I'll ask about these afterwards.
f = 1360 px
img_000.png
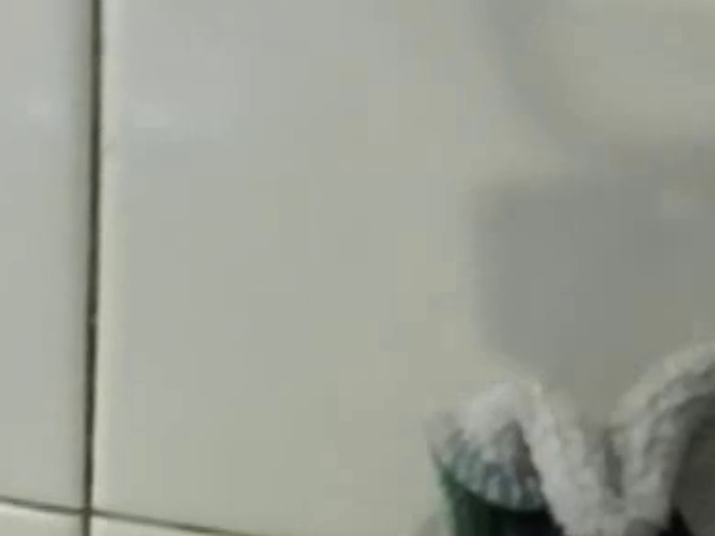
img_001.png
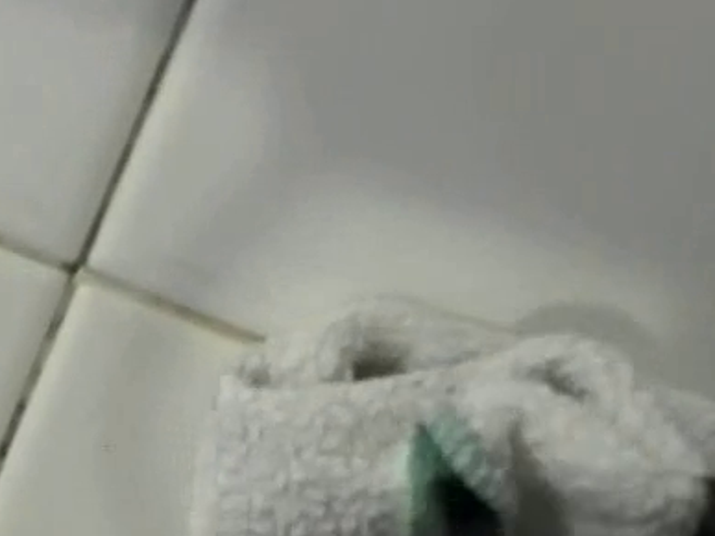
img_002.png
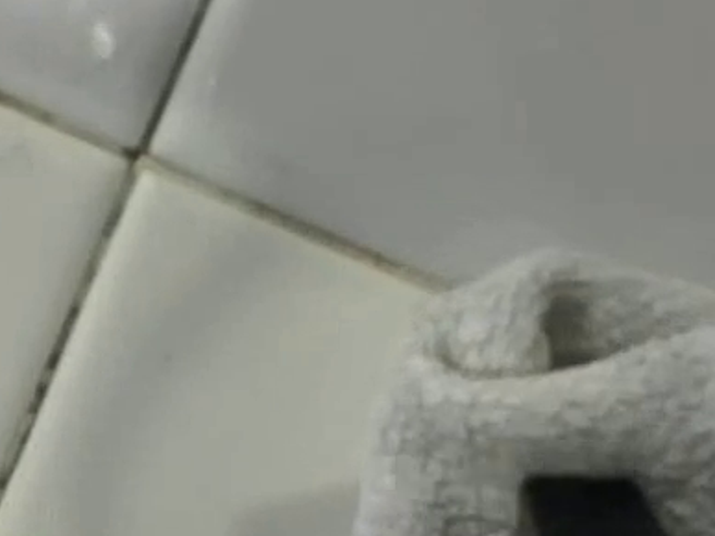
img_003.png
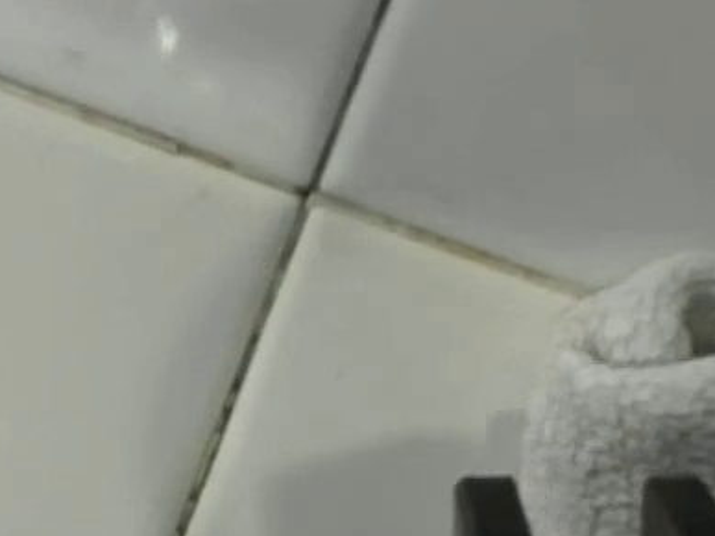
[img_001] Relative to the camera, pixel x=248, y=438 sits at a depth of 177mm.
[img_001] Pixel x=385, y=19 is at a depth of 185mm.
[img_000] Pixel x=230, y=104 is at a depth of 198mm.
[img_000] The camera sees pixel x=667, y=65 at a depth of 190mm.
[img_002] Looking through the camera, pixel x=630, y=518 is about 153mm away.
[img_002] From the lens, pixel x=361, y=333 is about 183mm away.
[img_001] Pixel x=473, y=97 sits 189mm from the camera.
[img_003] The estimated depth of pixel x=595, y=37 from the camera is 187mm.
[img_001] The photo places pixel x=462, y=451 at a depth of 164mm.
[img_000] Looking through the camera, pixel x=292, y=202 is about 206mm away.
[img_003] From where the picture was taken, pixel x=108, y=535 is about 199mm away.
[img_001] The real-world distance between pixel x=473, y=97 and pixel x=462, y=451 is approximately 52mm.
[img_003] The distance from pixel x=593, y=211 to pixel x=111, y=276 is 68mm.
